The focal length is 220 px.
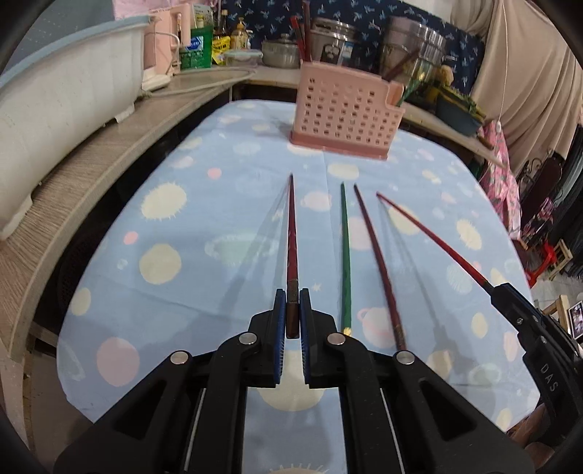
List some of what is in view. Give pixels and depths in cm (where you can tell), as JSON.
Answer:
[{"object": "bright red chopstick", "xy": [430, 233]}, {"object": "green chopstick", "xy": [345, 255], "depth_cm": 22.6}, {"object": "light blue tablecloth", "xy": [182, 255], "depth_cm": 20.3}, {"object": "pink perforated utensil holder", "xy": [346, 109], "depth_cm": 30.4}, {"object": "maroon chopstick", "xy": [382, 267], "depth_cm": 22.1}, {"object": "dark red chopstick", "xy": [292, 233]}]

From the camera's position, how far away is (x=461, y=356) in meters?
0.163

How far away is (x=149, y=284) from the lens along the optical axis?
0.584 feet

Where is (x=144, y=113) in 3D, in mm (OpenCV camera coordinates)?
(-253, -209, 279)

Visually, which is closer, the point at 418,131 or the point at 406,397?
the point at 406,397

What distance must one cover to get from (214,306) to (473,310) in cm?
29.3

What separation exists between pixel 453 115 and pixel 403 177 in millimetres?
624

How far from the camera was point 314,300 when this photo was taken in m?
0.193

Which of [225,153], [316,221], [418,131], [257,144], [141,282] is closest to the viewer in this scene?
[141,282]

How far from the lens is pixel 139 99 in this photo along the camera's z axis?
1.084 ft

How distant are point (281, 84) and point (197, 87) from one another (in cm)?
29.2

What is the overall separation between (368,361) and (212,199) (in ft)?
0.798

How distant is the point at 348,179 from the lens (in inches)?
12.27

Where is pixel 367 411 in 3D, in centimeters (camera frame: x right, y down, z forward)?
(1.9, 4.4, 4.1)

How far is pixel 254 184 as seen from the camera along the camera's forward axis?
0.917 feet

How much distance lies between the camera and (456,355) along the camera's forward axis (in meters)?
0.163

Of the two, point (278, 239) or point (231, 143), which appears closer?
point (278, 239)

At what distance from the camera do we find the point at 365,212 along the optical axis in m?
0.271
